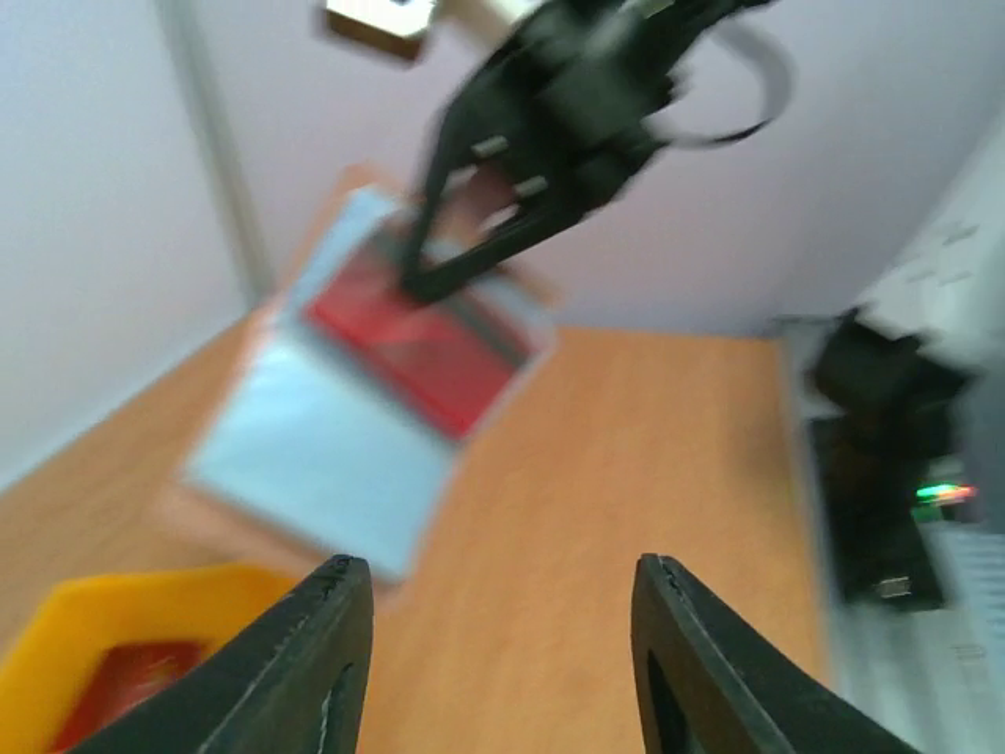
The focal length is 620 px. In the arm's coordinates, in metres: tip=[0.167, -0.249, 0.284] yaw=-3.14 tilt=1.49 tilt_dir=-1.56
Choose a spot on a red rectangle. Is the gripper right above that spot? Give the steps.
Red rectangle: pixel (418, 338)
Spot straight below the gripper: below the image
Gap right in the image ≈ -0.039 m
Gap up in the image ≈ 0.156 m
Image right, in the arm's axes = (cos(yaw), sin(yaw)) = (cos(-3.14), sin(-3.14)) = (-1.000, -0.002)
Image up, in the arm's axes = (-sin(yaw), cos(yaw)) = (0.002, -1.000)
Move = gap right * image right + gap up * image up = -0.039 * (-1.000, -0.002) + 0.156 * (0.002, -1.000) = (0.039, -0.156) m
Goal = tip + move = (0.167, -0.249) + (0.039, -0.156) = (0.206, -0.405) m
Length of the move = sqrt(0.039^2 + (-0.156)^2) = 0.161 m
Lined up (within 0.02 m)? 0.161 >= 0.02, so no
